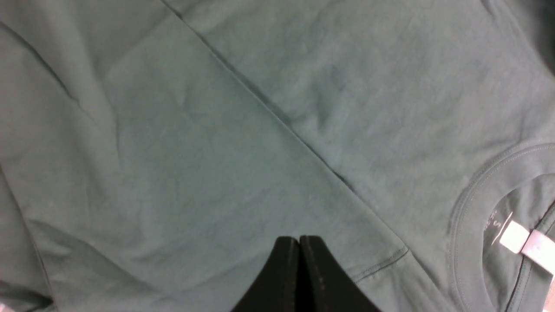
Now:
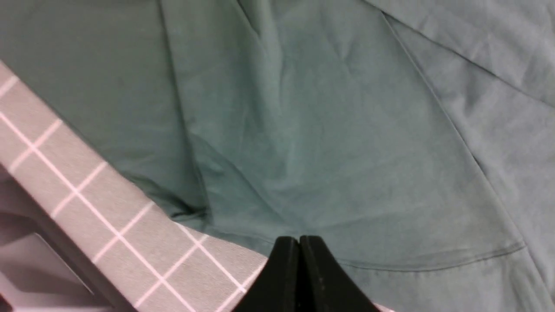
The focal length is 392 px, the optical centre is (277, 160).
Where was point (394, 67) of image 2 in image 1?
[234, 103]
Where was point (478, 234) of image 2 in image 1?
[361, 249]
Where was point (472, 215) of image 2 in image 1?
[351, 231]
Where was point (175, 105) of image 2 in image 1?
[6, 192]
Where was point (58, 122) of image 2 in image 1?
out of view
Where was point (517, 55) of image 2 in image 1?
[356, 65]
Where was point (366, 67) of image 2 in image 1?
[204, 110]
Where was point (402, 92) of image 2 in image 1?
[249, 126]
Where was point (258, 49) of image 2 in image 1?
[80, 115]
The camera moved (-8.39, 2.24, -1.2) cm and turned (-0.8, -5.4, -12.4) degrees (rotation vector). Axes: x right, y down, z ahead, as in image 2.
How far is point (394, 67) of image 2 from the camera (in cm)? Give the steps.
In image 1: (234, 103)
Lens distortion: small
With the camera's turn undone = (234, 103) rotated by (0.8, 5.4, 12.4) degrees = (285, 94)
Shift in x = 285 - 394 = -109 px
Pixels from centre = 285 - 277 = 8 px
Depth = (focal length × move right - pixels from centre × move ahead) / shift = (392 × (-8.39) - 8 × (-1.2)) / (-109) = (-3288.88 - (-9.6)) / (-109) = -3279.28 / (-109) = 30.1 cm
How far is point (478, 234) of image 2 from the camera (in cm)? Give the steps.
In image 1: (361, 249)
Lens distortion: small
With the camera's turn undone = (361, 249) rotated by (0.8, 5.4, 12.4) degrees = (379, 266)
Shift in x = 379 - 478 = -99 px
Pixels from centre = 379 - 277 = 102 px
Depth = (focal length × move right - pixels from centre × move ahead) / shift = (392 × (-8.39) - 102 × (-1.2)) / (-99) = (-3288.88 - (-122.4)) / (-99) = -3166.48 / (-99) = 32.0 cm
